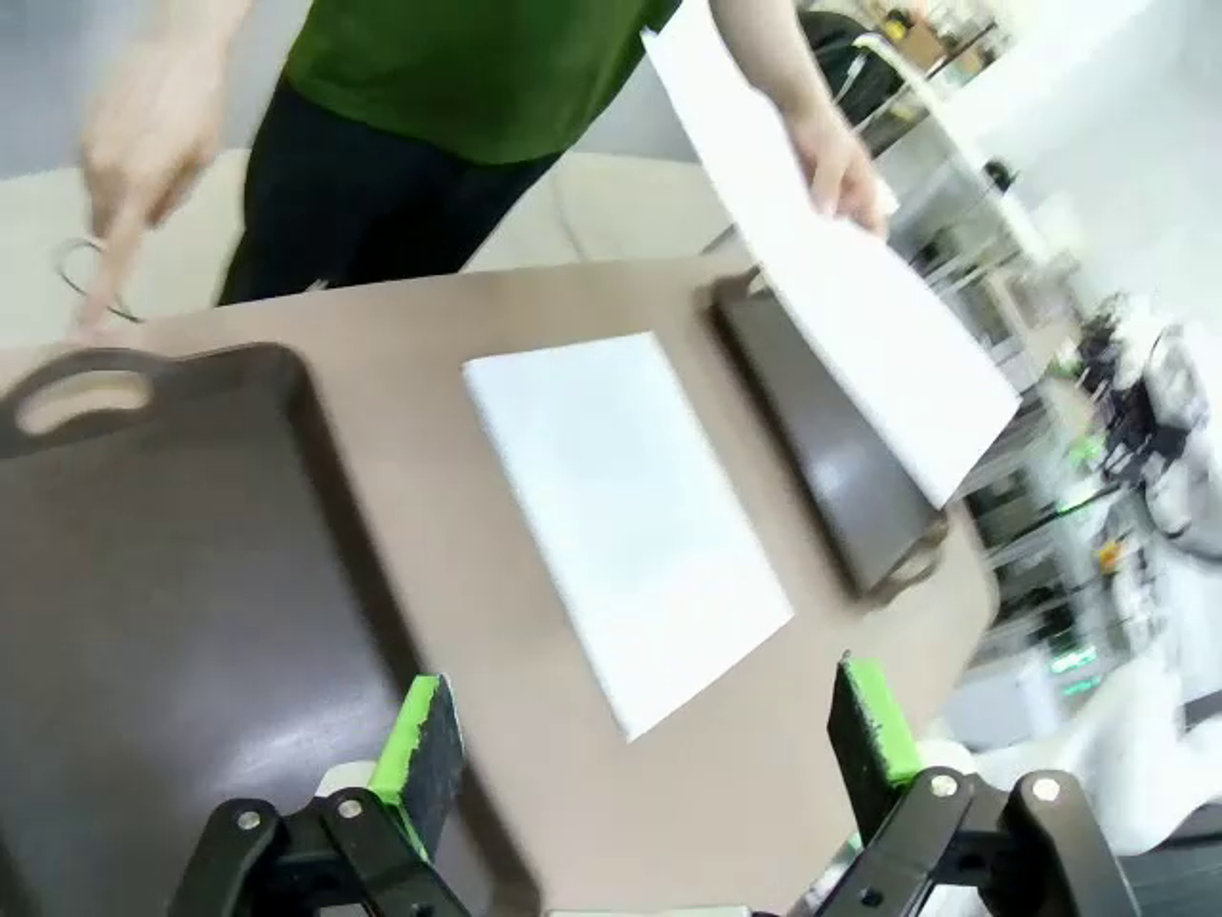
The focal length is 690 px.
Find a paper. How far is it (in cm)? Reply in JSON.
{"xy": [638, 524], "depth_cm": 54.7}
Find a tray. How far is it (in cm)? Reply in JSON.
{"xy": [205, 639], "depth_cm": 32.2}
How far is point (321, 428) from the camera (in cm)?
39.2
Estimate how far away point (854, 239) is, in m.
0.460
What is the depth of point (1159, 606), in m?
1.819
